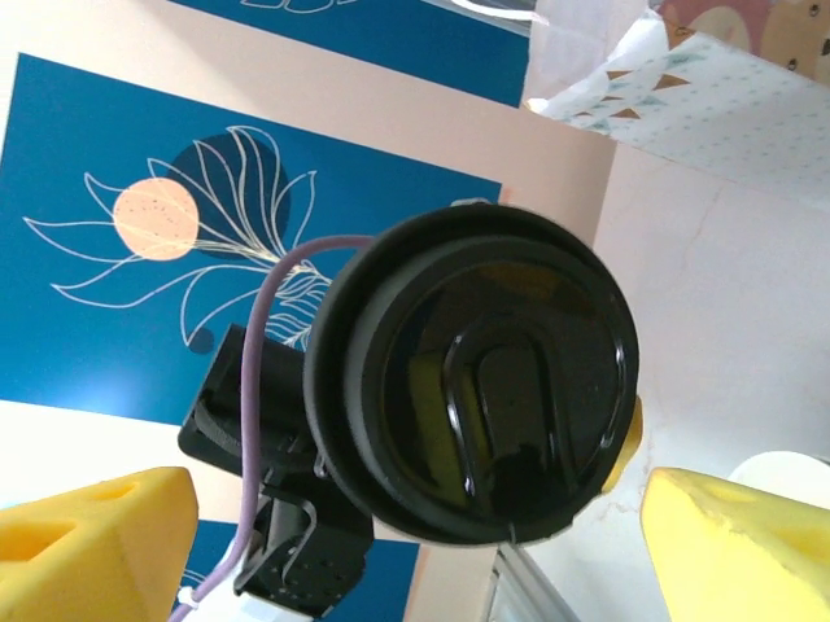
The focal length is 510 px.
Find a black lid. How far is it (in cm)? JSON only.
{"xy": [471, 362], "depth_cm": 11.2}
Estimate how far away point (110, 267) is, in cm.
63.0
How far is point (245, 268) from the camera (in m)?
0.661
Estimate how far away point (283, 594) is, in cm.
28.1
